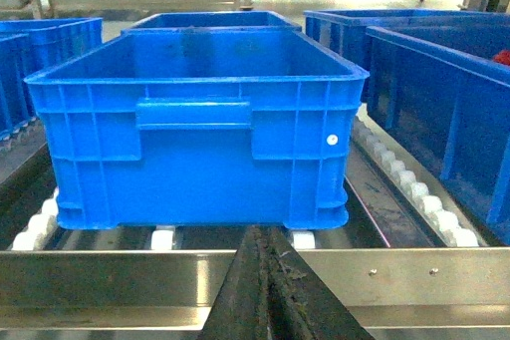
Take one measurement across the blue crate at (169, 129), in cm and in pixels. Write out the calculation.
Physical size ≈ 28.9 cm
Opposite edges: (46, 129), (350, 129)
Size in pixels = 350 − 46 = 304 px
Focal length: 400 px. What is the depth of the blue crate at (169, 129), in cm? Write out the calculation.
Depth = focal length × physical size ÷ size in pixels = 400 × 28.9 ÷ 304 = 38.0 cm
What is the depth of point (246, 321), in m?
0.068
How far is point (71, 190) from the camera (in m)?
0.411
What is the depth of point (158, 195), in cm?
40.9
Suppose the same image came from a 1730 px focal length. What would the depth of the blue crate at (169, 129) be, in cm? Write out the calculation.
Depth = focal length × physical size ÷ size in pixels = 1730 × 28.9 ÷ 304 = 164.5 cm
